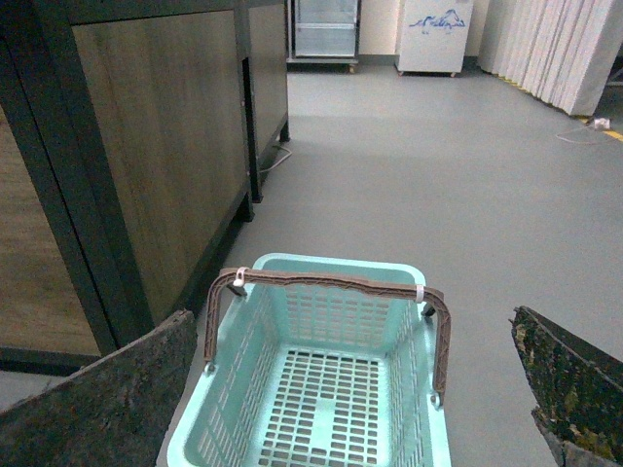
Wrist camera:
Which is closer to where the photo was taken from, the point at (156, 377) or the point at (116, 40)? point at (156, 377)
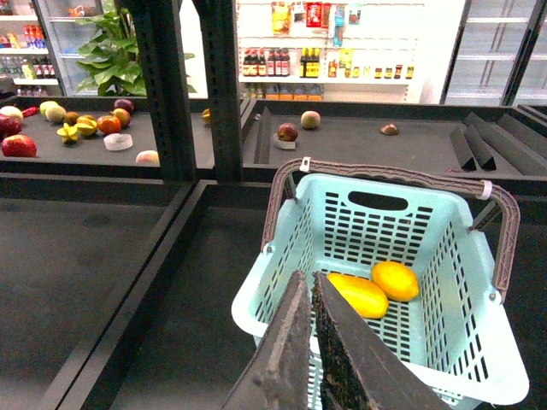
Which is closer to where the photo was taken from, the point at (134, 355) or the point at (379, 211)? point at (134, 355)
